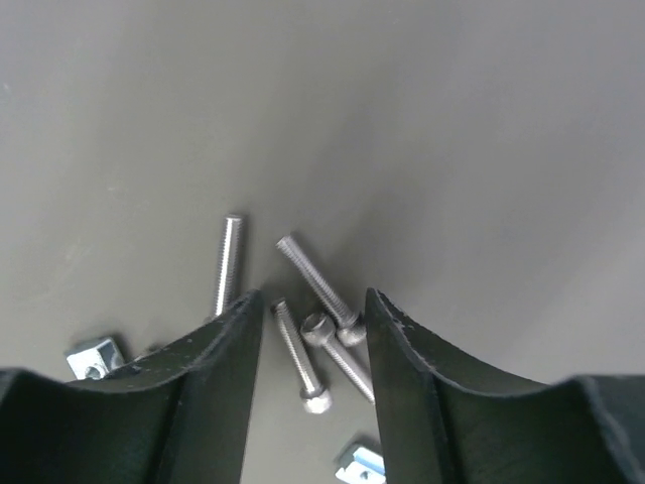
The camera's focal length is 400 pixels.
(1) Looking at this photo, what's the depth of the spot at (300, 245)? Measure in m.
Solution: Approx. 0.148 m
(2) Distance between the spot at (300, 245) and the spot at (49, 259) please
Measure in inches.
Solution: Approx. 3.6 in
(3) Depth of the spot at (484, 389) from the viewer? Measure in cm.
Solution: Approx. 6.2 cm
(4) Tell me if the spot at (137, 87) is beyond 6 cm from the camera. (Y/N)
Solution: Y
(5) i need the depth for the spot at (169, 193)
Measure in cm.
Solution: Approx. 13.8 cm
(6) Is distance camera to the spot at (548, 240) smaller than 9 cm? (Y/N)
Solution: N
